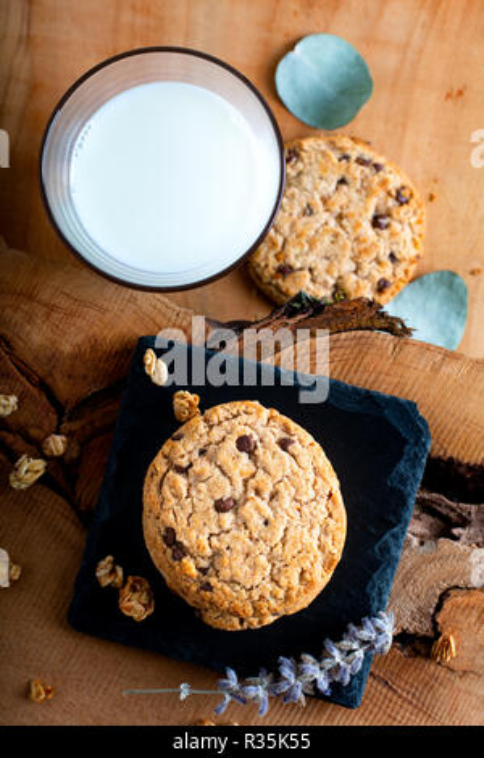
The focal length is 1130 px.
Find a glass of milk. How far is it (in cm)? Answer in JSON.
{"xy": [163, 166], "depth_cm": 36.5}
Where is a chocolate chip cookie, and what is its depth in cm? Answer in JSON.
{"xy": [244, 515], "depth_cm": 35.3}
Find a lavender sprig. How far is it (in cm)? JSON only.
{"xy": [302, 670], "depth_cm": 36.1}
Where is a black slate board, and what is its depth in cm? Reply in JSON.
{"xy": [370, 499], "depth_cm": 37.2}
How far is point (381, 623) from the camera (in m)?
0.361
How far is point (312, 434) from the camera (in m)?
0.374
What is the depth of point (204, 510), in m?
0.353
